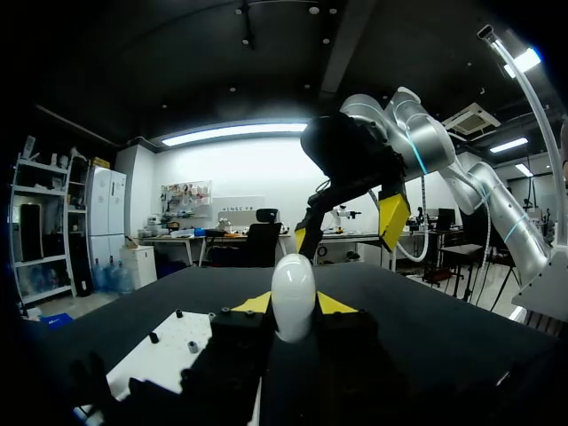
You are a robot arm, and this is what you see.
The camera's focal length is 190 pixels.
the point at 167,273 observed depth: 2.29 m
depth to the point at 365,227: 3.00 m
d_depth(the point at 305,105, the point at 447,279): 0.85 m
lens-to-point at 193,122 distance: 2.79 m
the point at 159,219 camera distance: 2.85 m
